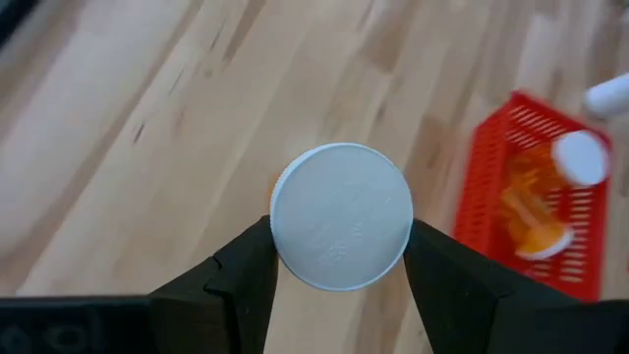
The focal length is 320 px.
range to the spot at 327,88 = 29 centimetres
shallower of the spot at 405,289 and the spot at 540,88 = the spot at 405,289
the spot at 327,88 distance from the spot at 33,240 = 25 centimetres
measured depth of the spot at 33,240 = 21 centimetres
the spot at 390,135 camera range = 29 centimetres
